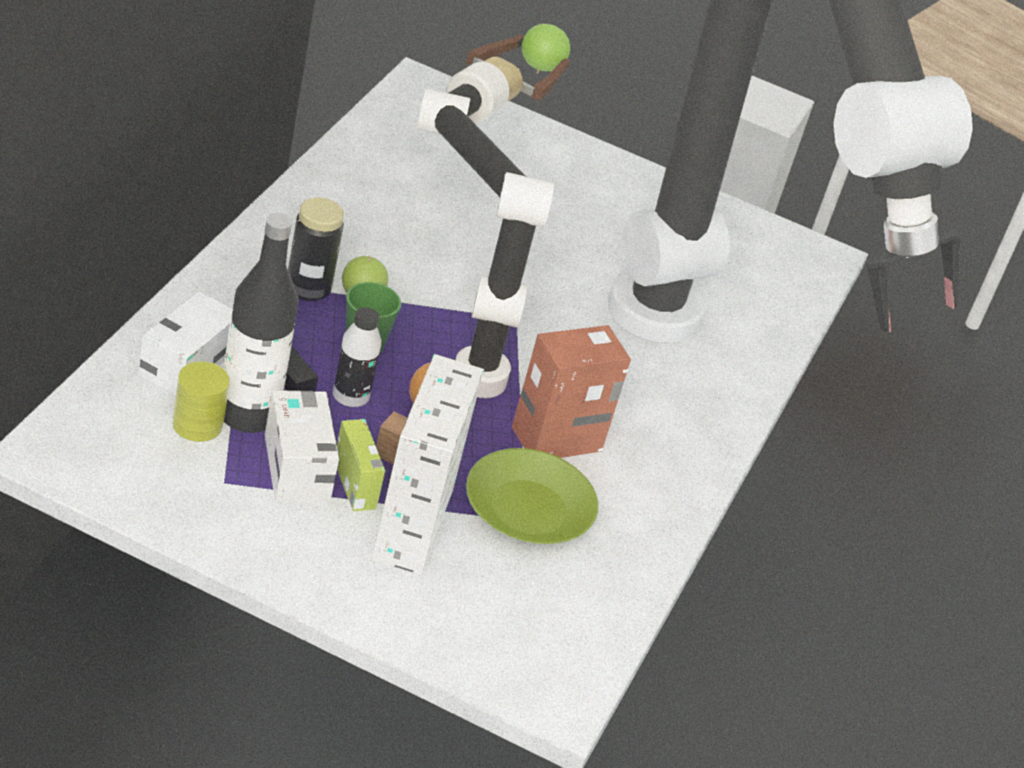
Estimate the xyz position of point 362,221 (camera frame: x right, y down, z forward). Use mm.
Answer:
(-211, -229, 2920)

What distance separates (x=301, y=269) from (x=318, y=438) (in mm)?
347

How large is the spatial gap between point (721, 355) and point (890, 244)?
574 millimetres

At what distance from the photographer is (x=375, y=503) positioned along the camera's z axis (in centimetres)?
248.5

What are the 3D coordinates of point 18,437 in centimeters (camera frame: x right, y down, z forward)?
(-58.8, 6.4, 246.4)

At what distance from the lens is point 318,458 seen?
2433mm

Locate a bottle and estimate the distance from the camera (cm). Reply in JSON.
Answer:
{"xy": [358, 359], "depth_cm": 257.3}

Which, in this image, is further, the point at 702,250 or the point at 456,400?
the point at 702,250

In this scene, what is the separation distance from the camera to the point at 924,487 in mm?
3785

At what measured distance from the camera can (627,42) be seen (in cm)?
475.8

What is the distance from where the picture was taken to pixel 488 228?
2.968m

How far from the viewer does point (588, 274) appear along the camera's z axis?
9.628 feet

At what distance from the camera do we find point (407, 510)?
7.767 ft

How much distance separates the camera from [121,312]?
309.5 cm

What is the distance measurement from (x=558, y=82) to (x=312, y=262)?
1.958m

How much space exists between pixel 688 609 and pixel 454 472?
3.490ft

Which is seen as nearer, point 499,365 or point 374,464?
point 374,464

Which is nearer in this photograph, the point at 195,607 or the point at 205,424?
the point at 205,424
